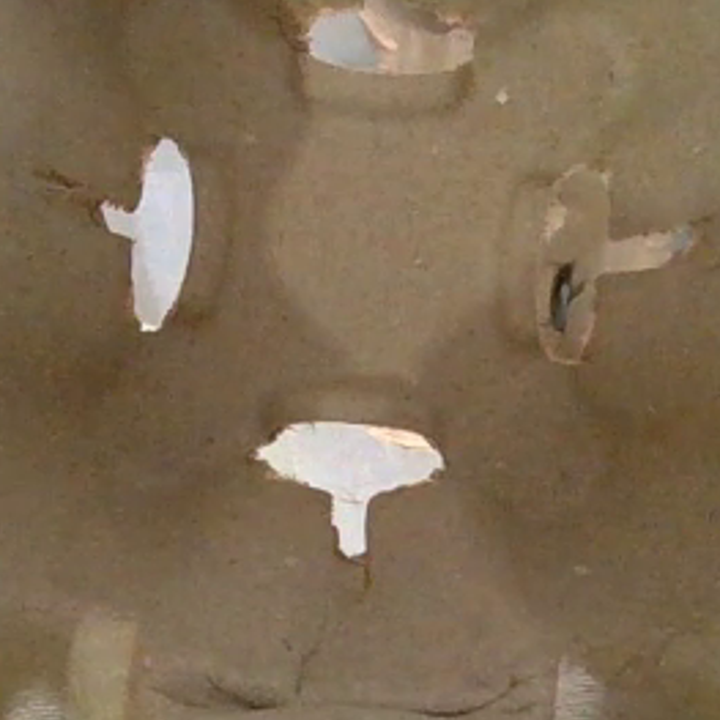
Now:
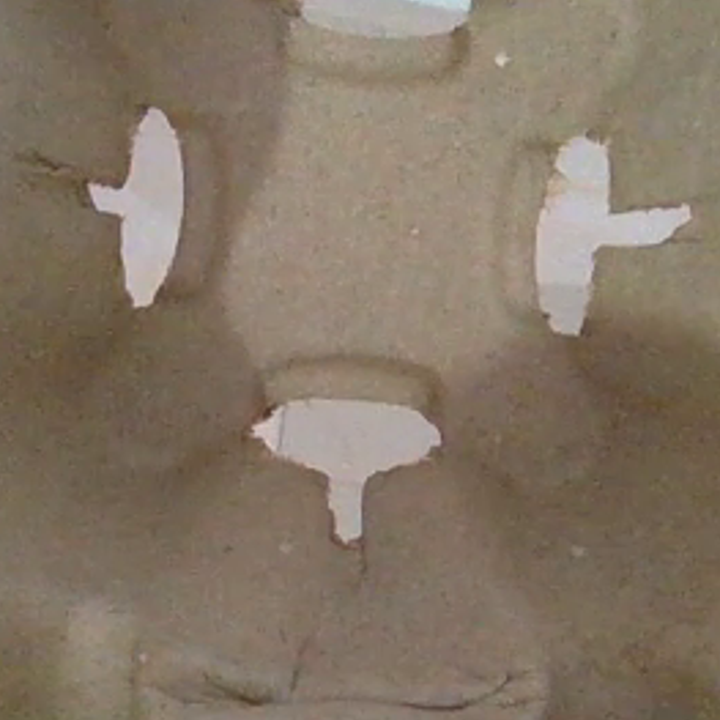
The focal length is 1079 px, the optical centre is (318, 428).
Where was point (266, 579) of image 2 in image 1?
moved
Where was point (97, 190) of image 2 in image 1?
moved
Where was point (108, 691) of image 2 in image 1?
moved
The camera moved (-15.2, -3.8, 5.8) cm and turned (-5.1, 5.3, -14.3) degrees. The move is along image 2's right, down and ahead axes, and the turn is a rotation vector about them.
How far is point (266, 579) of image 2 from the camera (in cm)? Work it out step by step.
In image 1: it moved, so can't triangulate
Depth ≈ 9.9 cm
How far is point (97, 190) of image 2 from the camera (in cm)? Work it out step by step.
In image 1: it moved, so can't triangulate
Depth ≈ 10.7 cm
